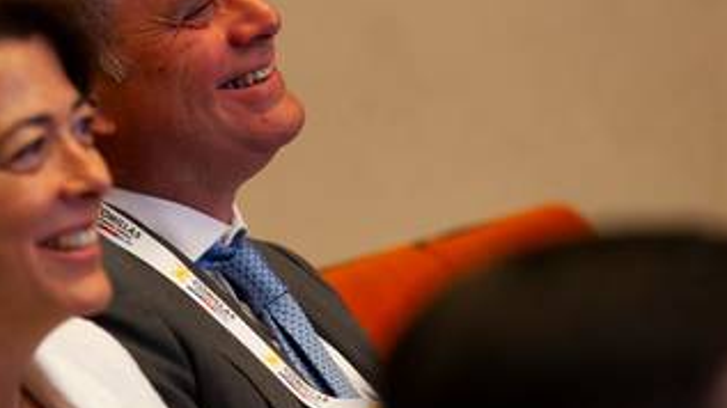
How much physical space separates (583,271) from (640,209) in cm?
825

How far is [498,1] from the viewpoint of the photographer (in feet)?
37.3

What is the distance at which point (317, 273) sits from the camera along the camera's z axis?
7651mm

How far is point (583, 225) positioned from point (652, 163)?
98.7 inches

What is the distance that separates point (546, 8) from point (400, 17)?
337 mm

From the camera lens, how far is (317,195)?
1138cm

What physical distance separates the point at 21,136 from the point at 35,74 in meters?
0.11

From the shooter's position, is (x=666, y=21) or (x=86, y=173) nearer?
(x=86, y=173)

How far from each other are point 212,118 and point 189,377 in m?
0.65

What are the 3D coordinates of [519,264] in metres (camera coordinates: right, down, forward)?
(0.10, 0.04, 3.41)

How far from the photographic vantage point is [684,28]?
37.6ft

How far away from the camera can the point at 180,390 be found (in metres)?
6.31

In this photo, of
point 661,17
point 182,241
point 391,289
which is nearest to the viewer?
point 182,241

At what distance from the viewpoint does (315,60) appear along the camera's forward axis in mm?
11264

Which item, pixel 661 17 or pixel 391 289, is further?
pixel 661 17

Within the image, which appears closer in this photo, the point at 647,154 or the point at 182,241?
the point at 182,241

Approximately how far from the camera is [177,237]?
6782mm

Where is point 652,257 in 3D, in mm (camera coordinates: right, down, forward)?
(179, 33, 3338)

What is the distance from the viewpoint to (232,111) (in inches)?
274

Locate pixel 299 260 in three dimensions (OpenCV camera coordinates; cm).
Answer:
(-9, 8, 757)

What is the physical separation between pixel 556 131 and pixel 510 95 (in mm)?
128

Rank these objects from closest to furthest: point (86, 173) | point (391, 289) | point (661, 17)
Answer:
point (86, 173)
point (391, 289)
point (661, 17)

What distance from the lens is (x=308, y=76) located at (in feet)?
37.0
